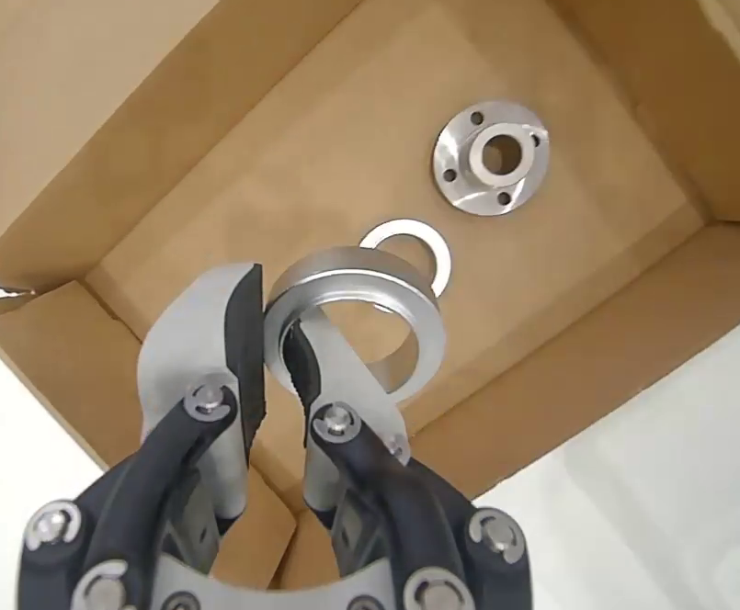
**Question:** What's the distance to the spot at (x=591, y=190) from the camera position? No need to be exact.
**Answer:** Its depth is about 0.25 meters.

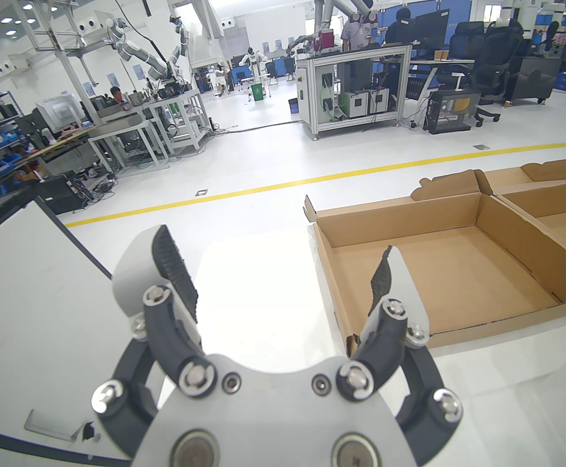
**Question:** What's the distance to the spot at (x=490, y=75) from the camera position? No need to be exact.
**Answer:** Its depth is about 2.33 meters.

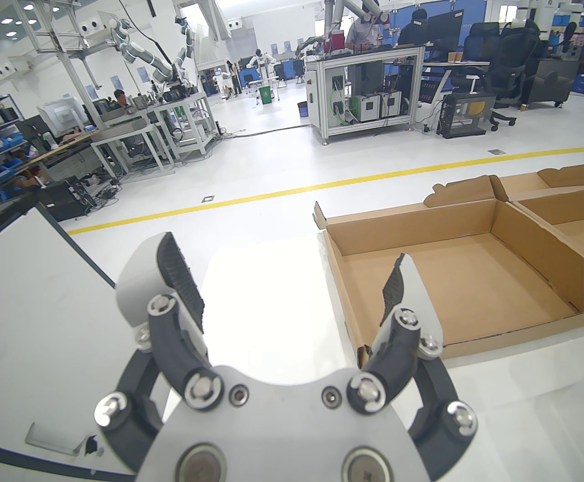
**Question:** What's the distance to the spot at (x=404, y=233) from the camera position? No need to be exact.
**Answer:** Its depth is about 0.40 meters.

